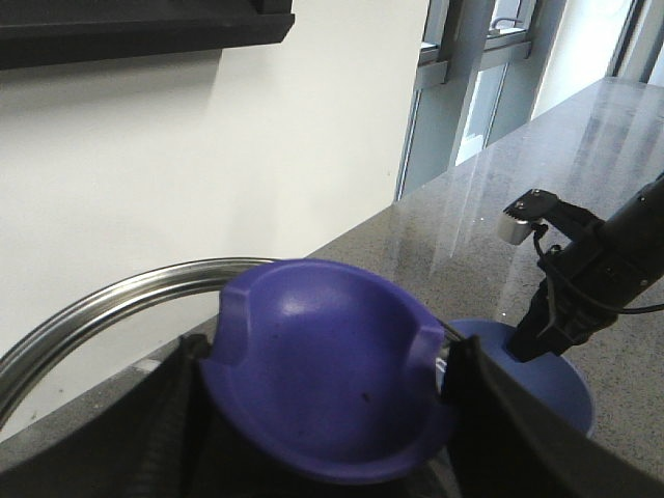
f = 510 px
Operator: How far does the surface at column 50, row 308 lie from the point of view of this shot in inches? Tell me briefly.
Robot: The distance between the lens and the surface at column 50, row 308 is 15.7 inches.
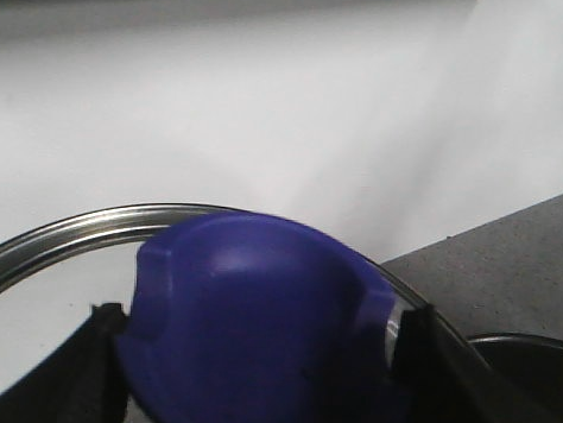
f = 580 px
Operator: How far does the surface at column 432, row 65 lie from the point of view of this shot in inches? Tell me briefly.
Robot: The distance between the lens and the surface at column 432, row 65 is 18.7 inches.
